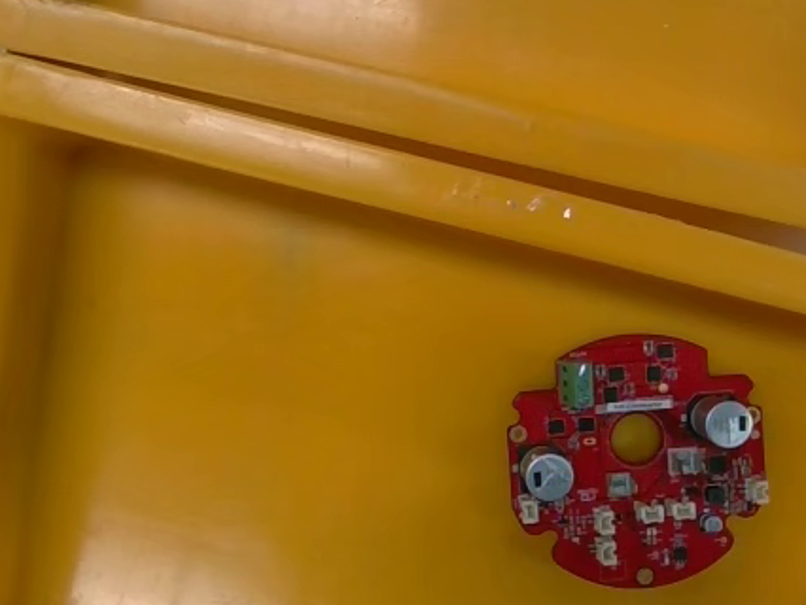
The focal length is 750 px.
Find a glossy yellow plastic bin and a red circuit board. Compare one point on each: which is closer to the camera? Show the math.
Glossy yellow plastic bin: at (284, 150), depth ≈ 19.0 cm
Red circuit board: at (680, 511), depth ≈ 26.3 cm
Comparison: 19.0 < 26.3
Closer: glossy yellow plastic bin
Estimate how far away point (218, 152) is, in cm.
19.0
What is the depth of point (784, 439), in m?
0.272
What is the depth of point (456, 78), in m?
0.247
